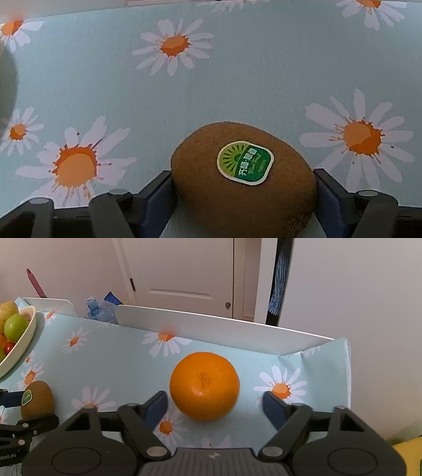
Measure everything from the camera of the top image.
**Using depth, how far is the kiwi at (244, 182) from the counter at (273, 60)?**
Approximately 11.2 centimetres.

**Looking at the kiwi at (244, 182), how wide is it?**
Approximately 5.9 centimetres.

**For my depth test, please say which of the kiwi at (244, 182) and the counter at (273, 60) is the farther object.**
The counter.

